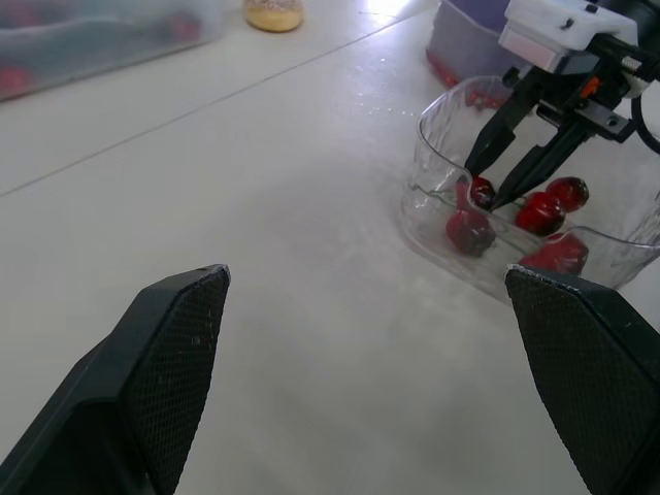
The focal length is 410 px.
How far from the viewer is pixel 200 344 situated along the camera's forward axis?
0.264 feet

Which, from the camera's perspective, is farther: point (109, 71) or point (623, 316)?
point (109, 71)

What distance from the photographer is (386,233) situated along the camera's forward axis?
0.917 feet

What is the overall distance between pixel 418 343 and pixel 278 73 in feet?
1.107

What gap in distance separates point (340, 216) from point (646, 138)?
208 mm

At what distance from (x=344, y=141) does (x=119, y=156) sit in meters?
0.179

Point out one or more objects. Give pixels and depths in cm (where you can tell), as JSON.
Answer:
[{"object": "cherry", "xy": [483, 188], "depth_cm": 29.2}, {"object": "clear bowl", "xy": [422, 199]}]

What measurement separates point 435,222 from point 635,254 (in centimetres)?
10.8

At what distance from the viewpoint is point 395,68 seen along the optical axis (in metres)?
0.473

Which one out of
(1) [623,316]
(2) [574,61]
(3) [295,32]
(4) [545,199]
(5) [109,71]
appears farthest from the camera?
(3) [295,32]

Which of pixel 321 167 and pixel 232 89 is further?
pixel 232 89

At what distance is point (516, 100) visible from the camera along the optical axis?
0.260 m

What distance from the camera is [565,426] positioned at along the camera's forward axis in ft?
0.249

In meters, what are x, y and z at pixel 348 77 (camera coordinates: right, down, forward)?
(0.020, -0.186, 0.441)

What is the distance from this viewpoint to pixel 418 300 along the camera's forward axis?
24.2 cm

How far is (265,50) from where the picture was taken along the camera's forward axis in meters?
0.468

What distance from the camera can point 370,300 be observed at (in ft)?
0.777

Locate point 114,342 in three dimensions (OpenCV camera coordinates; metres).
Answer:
(-0.033, 0.015, 0.062)
